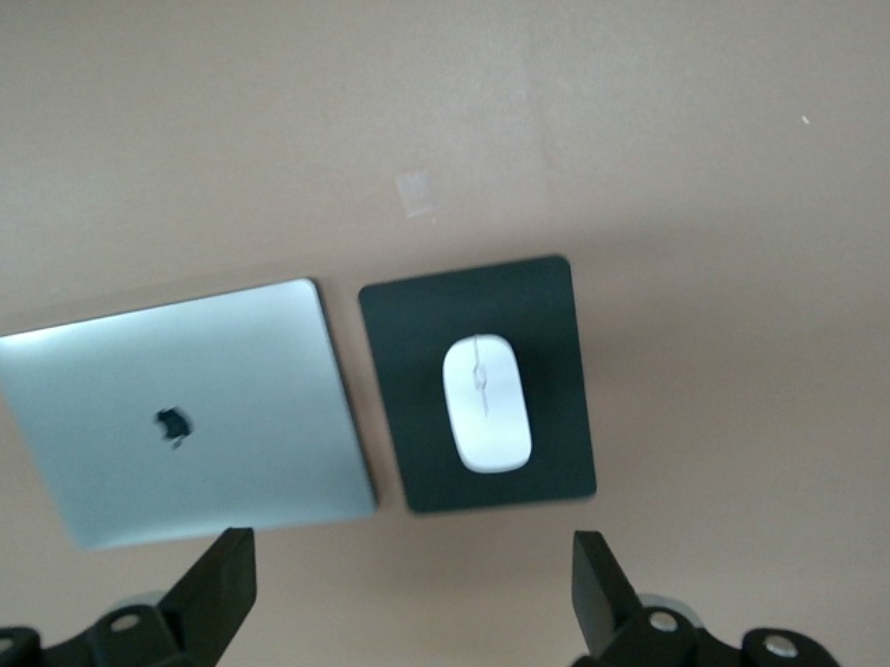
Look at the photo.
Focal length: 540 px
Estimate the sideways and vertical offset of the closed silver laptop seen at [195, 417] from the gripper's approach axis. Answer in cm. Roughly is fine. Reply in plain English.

To line the gripper up with the closed silver laptop seen at [195, 417] in its own frame, it should move 20 centimeters left and 3 centimeters down.

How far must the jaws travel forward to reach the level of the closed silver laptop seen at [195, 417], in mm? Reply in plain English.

Only counting the approach direction, the closed silver laptop seen at [195, 417] is forward of the fingertip plane by 287 millimeters.

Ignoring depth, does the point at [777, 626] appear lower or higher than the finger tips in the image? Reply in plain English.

The point at [777, 626] is lower in the image.

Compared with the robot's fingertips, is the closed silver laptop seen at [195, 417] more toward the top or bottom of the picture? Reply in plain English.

The closed silver laptop seen at [195, 417] is nearer the top of the picture than the robot's fingertips.

